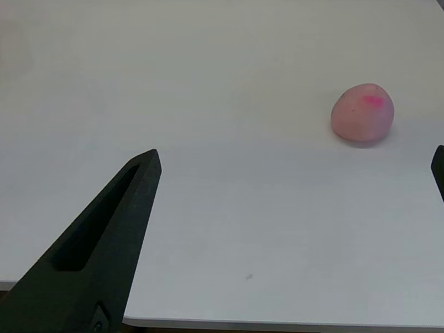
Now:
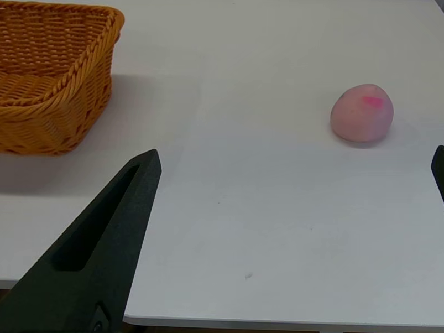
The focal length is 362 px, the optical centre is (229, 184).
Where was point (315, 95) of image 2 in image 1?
[315, 95]
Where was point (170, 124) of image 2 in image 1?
[169, 124]
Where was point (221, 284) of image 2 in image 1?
[220, 285]
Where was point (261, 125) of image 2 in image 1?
[261, 125]
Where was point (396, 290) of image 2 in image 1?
[397, 291]
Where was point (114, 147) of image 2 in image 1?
[113, 148]
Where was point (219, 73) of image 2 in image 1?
[218, 73]
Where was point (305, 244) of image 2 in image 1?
[305, 244]
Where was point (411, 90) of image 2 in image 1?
[411, 90]
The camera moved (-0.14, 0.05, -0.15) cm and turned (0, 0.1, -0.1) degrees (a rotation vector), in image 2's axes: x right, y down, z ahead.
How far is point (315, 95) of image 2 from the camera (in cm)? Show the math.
In image 1: (315, 95)
Lens distortion: small
With the camera's turn undone = (315, 95) rotated by (0, -0.1, 0.1) degrees = (314, 95)
Parallax in x = 314 - 315 = -1 px, too small to triangulate
Depth ≈ 39.1 cm
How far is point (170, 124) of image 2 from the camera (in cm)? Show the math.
In image 1: (169, 124)
Lens distortion: small
With the camera's turn undone = (169, 124) rotated by (0, -0.1, 0.1) degrees = (168, 124)
Parallax in x = 168 - 170 = -2 px, too small to triangulate
Depth ≈ 35.0 cm
